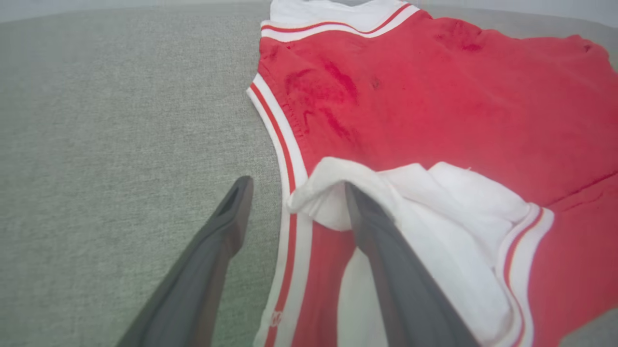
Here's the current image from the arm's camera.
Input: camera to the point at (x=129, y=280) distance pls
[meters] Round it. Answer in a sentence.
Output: The point at (x=129, y=280) has a depth from the camera of 0.11 m.
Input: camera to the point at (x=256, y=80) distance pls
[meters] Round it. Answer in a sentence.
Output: The point at (x=256, y=80) has a depth from the camera of 0.16 m.
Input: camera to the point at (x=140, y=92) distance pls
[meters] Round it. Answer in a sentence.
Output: The point at (x=140, y=92) has a depth from the camera of 0.17 m.
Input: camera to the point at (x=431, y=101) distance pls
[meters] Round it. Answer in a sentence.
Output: The point at (x=431, y=101) has a depth from the camera of 0.19 m.
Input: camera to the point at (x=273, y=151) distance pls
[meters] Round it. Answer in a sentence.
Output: The point at (x=273, y=151) has a depth from the camera of 0.15 m.
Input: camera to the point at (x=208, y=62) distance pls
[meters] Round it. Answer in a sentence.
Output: The point at (x=208, y=62) has a depth from the camera of 0.19 m.
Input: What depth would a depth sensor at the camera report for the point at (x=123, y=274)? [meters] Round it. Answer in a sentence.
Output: The depth at the point at (x=123, y=274) is 0.11 m.
